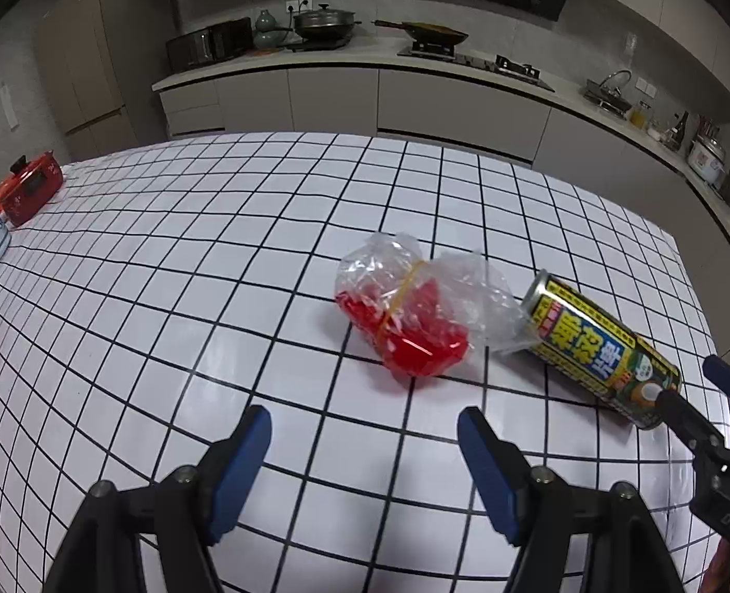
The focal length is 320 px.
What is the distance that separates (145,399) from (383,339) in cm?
16.1

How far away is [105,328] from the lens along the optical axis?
0.648 feet

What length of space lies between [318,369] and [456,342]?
3.26 inches

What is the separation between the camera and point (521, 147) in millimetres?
1245

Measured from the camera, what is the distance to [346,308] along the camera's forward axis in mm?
178

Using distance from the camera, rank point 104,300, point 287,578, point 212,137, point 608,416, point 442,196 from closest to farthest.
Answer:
point 287,578 < point 608,416 < point 104,300 < point 442,196 < point 212,137

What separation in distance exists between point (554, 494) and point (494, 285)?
0.364ft

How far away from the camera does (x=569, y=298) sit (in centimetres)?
15.9

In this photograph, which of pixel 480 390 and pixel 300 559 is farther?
pixel 480 390

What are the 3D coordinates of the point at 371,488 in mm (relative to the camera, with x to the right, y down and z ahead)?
(4, 99, 142)

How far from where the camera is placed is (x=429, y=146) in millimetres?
366

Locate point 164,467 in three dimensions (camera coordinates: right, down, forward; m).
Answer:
(-0.120, 0.099, 0.140)

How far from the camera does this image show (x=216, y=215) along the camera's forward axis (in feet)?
0.91

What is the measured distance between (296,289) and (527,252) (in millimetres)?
199

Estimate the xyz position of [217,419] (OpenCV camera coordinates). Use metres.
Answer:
(-0.087, 0.071, 0.162)

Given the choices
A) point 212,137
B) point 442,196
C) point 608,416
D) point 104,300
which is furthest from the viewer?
point 212,137

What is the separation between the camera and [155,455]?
143 mm

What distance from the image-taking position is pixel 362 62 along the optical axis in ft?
3.77

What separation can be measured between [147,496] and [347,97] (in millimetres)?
1577

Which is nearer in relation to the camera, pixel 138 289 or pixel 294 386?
pixel 294 386

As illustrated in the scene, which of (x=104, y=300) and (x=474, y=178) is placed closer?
(x=104, y=300)

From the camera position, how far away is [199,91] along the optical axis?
1.32m

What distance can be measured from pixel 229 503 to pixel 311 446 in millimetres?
94
